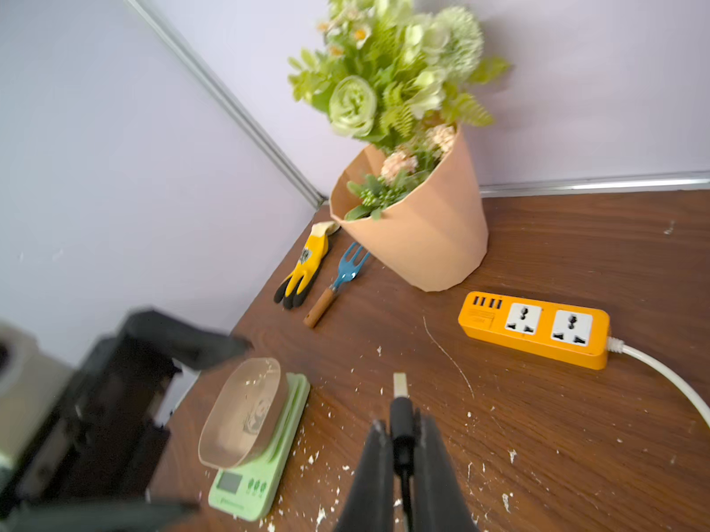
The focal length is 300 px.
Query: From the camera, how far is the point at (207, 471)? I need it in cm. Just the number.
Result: 55
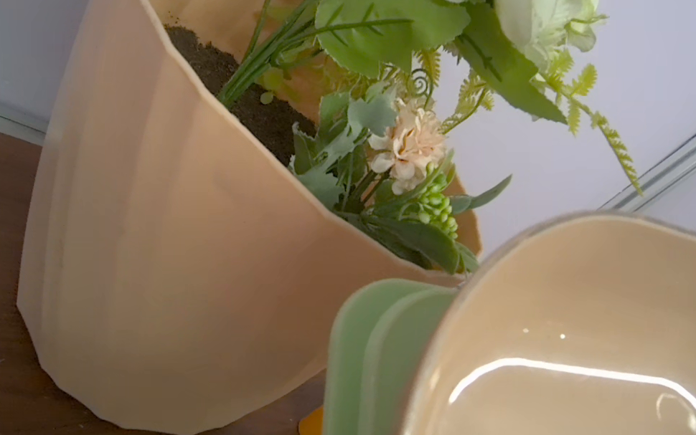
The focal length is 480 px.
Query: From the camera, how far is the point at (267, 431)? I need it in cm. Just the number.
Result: 31
